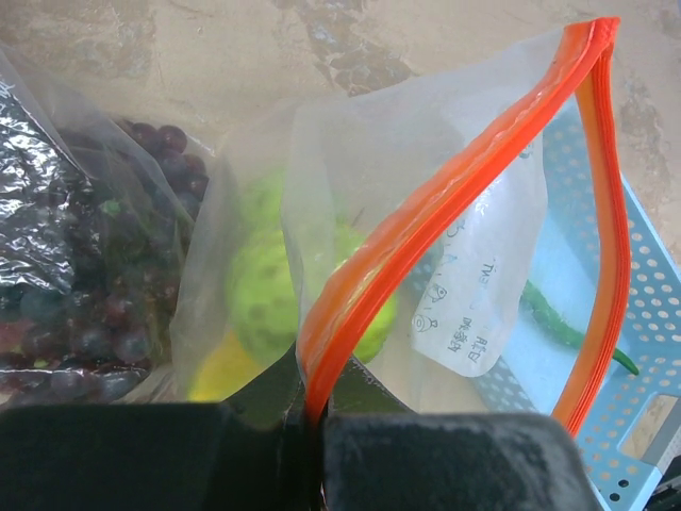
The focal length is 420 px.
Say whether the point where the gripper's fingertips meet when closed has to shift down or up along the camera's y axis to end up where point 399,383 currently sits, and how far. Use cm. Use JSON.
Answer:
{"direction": "down", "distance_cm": 8.0}

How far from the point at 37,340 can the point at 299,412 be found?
15.9cm

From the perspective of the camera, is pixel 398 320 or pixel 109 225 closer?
pixel 109 225

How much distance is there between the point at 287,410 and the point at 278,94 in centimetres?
31.8

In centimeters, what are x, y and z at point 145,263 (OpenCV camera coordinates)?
(-10.1, 0.2, 20.8)

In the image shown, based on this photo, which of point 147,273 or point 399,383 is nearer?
point 147,273

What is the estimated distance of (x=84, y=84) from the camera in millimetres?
289

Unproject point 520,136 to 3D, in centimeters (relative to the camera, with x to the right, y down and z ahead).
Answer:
(3.8, -2.6, 8.9)

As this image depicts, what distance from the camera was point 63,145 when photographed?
17.4cm

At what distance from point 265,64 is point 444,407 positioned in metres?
0.330

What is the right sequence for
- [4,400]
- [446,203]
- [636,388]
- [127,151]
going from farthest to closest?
[636,388], [127,151], [4,400], [446,203]

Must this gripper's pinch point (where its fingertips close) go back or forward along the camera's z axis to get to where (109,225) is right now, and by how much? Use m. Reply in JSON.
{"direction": "forward", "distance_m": 0.038}

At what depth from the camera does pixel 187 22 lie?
32.3 cm

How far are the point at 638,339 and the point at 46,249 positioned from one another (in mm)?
505

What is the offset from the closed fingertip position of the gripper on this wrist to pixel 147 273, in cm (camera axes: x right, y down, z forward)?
(-9.3, -1.8, 6.1)

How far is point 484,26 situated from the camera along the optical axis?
1.458ft

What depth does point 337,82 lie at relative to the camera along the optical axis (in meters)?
0.366

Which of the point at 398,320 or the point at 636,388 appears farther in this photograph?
the point at 636,388

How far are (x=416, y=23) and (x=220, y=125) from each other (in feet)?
0.754

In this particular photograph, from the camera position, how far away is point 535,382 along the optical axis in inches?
15.75

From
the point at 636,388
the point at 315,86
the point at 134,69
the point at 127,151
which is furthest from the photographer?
the point at 636,388

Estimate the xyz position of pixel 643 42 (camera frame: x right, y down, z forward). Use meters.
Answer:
(0.400, -0.292, 0.551)

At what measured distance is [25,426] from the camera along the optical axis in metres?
0.033

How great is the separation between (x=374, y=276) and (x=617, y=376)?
479 millimetres

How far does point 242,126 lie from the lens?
0.328m

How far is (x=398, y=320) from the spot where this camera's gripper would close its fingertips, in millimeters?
217

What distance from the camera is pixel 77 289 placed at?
0.594ft
